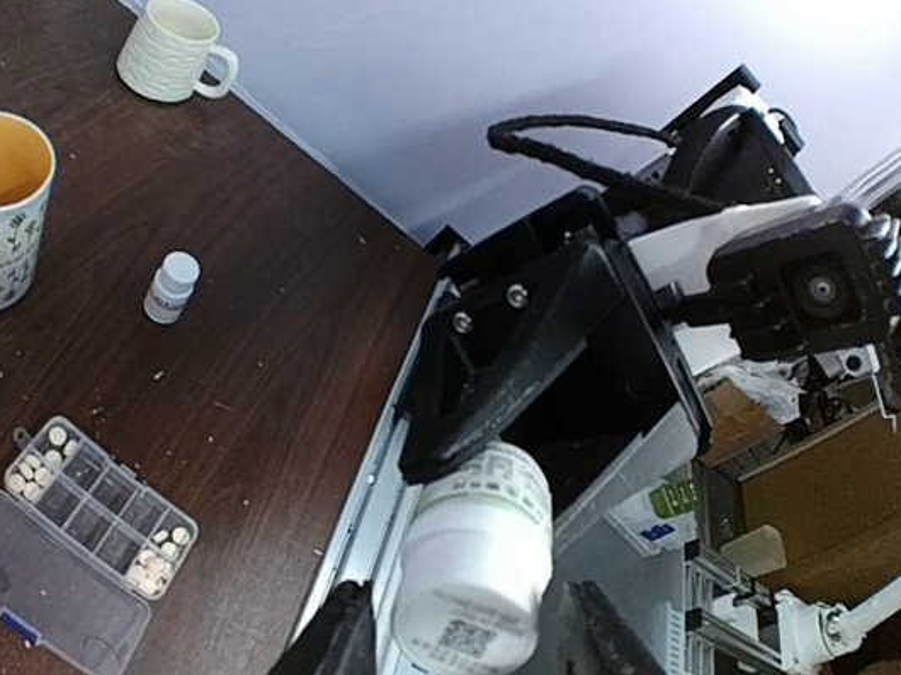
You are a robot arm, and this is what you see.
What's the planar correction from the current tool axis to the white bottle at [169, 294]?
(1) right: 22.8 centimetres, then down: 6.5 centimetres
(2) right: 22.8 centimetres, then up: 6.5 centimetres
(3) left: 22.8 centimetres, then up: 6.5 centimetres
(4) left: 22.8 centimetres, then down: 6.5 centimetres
(4)
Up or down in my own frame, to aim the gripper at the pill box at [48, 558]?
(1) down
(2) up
(1)
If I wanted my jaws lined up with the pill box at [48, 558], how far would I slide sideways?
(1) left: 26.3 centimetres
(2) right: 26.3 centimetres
(1)
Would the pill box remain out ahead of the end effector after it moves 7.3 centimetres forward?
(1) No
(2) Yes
(2)
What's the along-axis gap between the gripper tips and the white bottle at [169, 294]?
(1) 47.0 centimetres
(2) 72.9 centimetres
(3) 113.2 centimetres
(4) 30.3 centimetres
(4)
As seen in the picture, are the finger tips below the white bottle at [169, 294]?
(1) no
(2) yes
(2)
